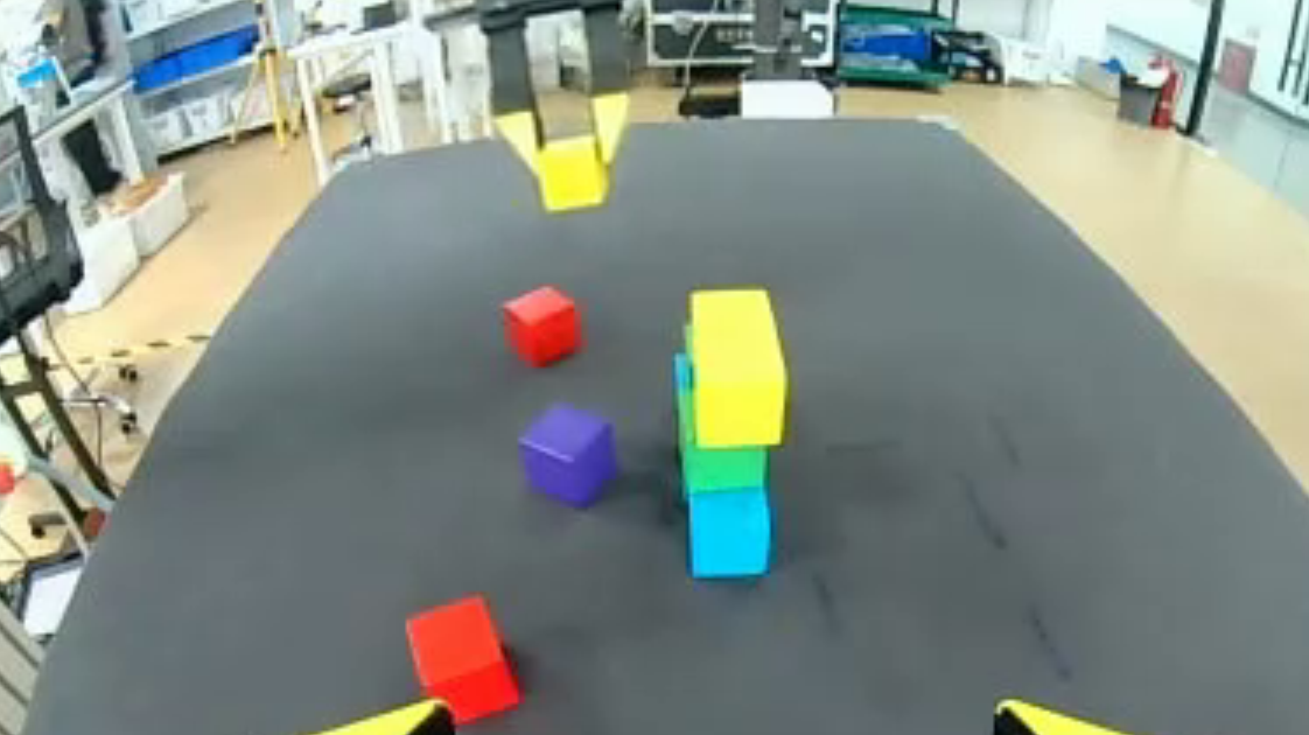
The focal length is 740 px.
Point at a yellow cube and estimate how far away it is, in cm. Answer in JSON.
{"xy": [733, 323], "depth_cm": 27.5}
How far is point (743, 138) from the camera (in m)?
0.696
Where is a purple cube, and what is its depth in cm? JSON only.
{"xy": [568, 446], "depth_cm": 31.1}
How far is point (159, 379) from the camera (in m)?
1.671
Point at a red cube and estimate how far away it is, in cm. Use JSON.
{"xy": [453, 638], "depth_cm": 23.5}
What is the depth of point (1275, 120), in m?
3.110
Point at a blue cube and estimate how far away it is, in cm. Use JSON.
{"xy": [733, 523], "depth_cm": 28.6}
